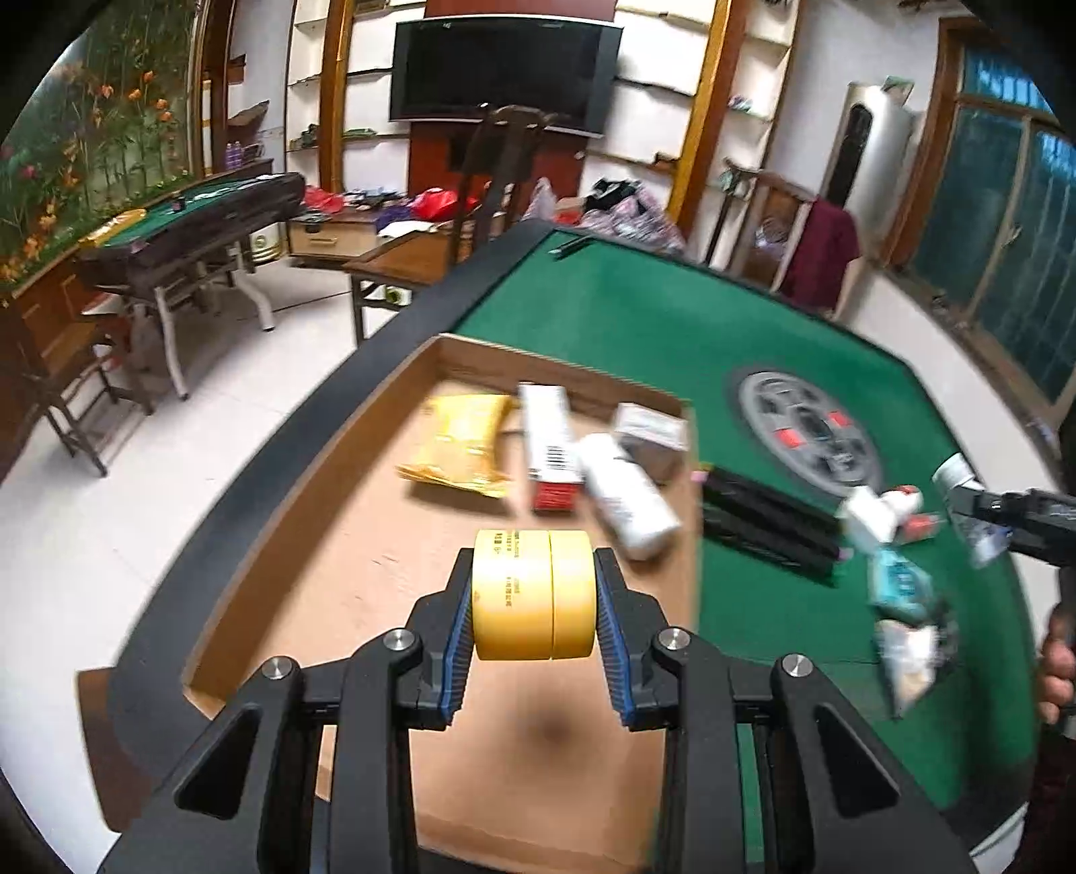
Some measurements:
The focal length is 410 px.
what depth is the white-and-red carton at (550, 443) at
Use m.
0.252
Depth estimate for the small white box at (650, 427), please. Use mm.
270
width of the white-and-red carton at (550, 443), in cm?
3.0
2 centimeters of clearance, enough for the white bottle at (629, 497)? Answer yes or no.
No.
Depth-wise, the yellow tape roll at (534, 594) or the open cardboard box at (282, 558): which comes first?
yellow tape roll
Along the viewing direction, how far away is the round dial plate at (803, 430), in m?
0.366
